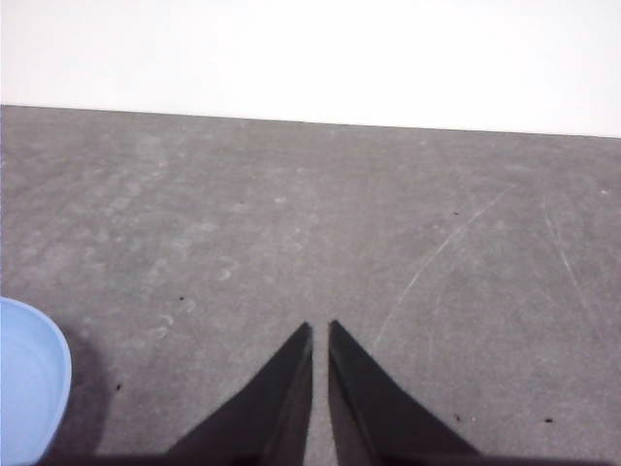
I'm wondering how far the surface at x=354, y=80 is from the surface at x=595, y=152. Measure in inches.
About 14.4in.
If I'm looking through this camera, how far away is the surface at x=354, y=80 in inches?
About 25.7in.
how far away is the surface at x=22, y=248 from the camera in this shot
Measure in inches.
About 14.6in.
distance from camera to the surface at x=474, y=318 in inches?
About 12.7in.
The surface at x=566, y=194 and the surface at x=241, y=54: which is further from the camera?
The surface at x=241, y=54.
Estimate the camera's range to the surface at x=32, y=423. Measure in inches.
About 9.2in.
Measure the surface at x=22, y=248 to the surface at x=241, y=54, straight line. Measure in inches.
About 16.1in.
